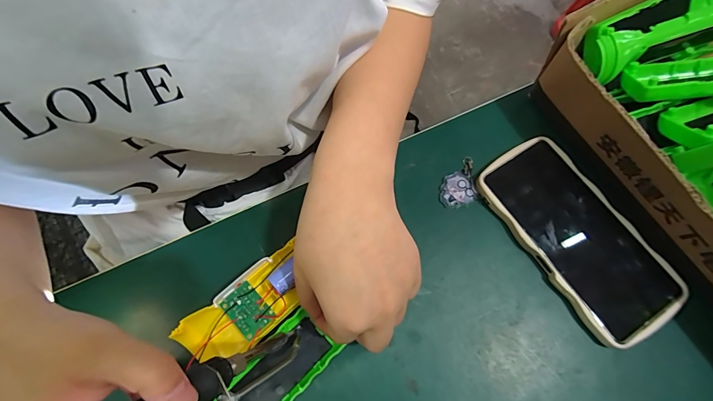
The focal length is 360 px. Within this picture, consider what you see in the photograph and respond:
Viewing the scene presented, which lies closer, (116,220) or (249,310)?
(249,310)

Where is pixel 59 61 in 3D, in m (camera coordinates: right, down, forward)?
(-0.111, -0.052, 0.134)

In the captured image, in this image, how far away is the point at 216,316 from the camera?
27.0cm

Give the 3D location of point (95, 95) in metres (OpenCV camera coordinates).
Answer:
(-0.106, -0.043, 0.145)

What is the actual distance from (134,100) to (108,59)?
0.059 ft

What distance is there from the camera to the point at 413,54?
0.273m

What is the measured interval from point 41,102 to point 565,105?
0.344 m

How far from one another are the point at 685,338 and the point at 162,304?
0.402 metres

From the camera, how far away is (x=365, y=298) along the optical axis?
0.201 metres

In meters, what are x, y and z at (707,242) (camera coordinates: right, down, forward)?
(0.243, 0.029, 0.248)

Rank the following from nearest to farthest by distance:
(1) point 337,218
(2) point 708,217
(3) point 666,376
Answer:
1. (1) point 337,218
2. (2) point 708,217
3. (3) point 666,376

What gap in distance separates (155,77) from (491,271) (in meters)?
0.264

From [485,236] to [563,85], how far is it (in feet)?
0.457

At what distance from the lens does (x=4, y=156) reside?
0.478 feet

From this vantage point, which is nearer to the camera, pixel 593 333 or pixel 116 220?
pixel 593 333

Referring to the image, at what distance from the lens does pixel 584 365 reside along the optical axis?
0.885 ft

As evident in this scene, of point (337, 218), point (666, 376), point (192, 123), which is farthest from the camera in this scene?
point (666, 376)

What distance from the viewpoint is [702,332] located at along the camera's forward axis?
27.1cm

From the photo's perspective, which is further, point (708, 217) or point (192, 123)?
point (708, 217)

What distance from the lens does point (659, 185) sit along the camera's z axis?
26.0 cm

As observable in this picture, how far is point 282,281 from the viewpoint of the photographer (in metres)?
0.256

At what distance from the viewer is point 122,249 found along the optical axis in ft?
1.219

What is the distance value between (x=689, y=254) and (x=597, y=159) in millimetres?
94
